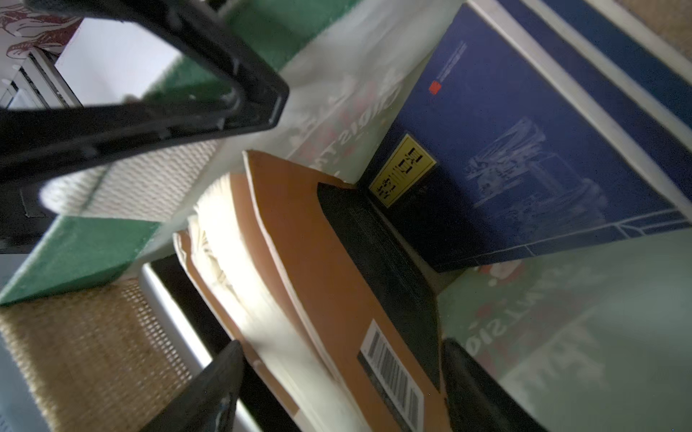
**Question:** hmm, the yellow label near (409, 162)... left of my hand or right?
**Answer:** Right.

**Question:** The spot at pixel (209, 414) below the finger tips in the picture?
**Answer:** Yes.

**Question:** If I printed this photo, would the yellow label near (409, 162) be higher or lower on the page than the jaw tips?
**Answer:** Higher.

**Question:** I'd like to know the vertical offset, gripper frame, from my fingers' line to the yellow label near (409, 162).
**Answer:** Up: 3.3 cm.

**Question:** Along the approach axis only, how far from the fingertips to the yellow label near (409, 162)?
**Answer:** 13.4 cm.

